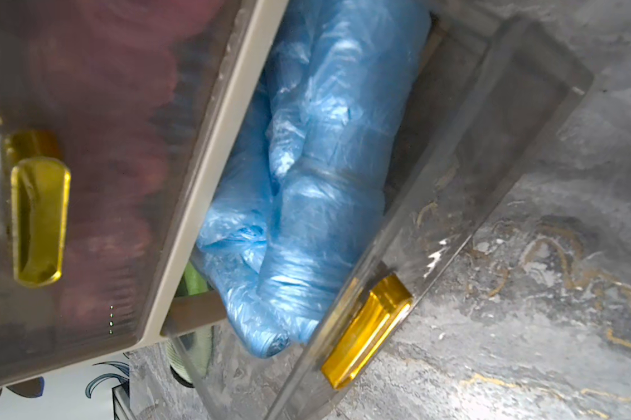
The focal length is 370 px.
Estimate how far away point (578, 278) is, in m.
0.130
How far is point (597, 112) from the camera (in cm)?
12.1
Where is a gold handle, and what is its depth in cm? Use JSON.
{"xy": [40, 178], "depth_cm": 9.8}
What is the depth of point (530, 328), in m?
0.143
